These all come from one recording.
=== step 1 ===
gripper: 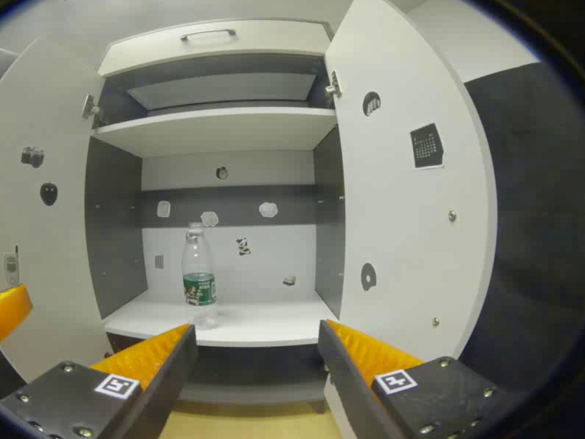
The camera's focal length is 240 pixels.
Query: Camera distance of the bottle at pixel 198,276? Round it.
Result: 16 in
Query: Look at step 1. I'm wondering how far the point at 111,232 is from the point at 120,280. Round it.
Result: 5 in
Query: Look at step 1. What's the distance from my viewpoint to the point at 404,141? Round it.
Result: 8 in
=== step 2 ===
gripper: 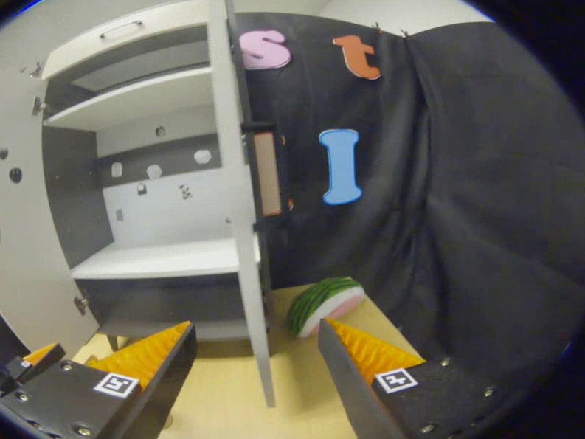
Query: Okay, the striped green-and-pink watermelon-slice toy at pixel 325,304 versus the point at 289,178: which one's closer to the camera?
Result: the striped green-and-pink watermelon-slice toy at pixel 325,304
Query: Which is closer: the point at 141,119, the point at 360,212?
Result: the point at 141,119
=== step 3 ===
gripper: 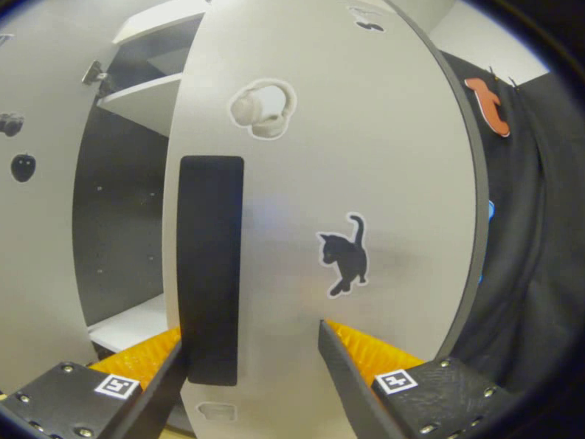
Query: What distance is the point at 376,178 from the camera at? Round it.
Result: 6 in
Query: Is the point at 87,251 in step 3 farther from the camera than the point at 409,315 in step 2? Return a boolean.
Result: false
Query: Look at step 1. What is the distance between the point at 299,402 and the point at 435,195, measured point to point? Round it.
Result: 21 in
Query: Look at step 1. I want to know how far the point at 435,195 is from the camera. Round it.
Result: 7 in
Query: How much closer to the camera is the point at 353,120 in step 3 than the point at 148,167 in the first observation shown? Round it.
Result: 16 in
